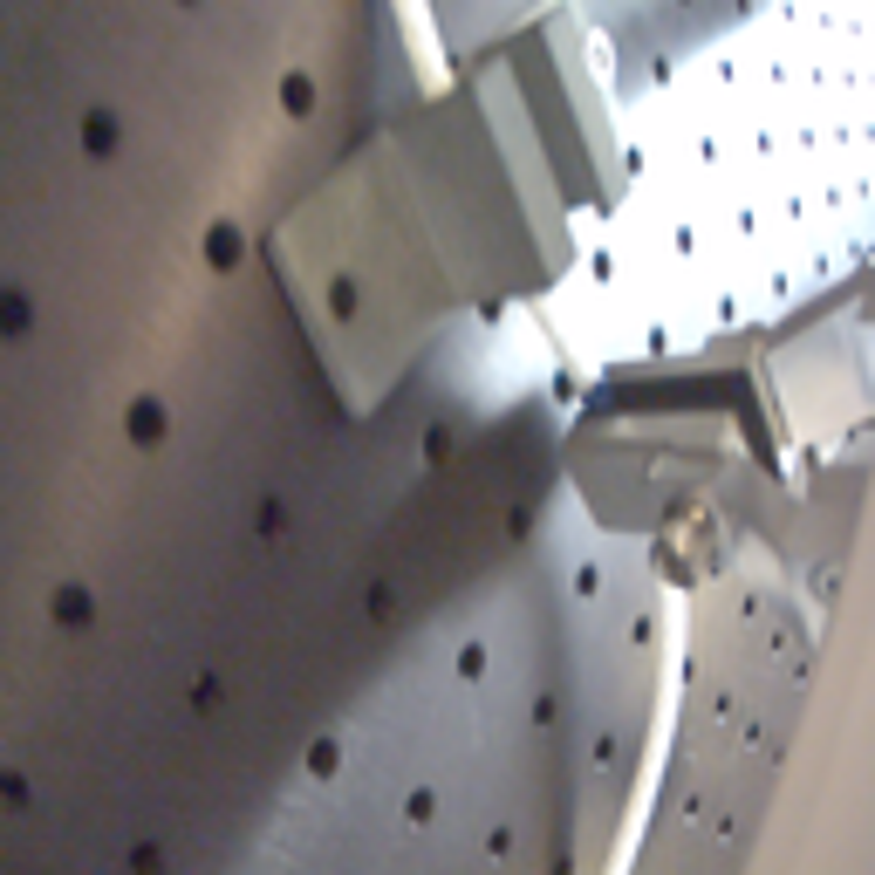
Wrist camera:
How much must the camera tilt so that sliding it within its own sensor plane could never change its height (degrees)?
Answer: 35 degrees
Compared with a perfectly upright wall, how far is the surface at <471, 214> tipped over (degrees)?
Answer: 3 degrees
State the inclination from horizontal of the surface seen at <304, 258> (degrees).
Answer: 1 degree
